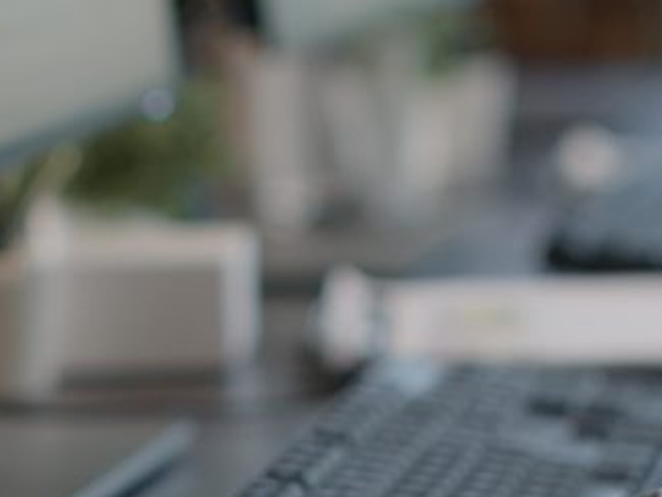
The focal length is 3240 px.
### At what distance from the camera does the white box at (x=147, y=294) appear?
About 1.47 m.

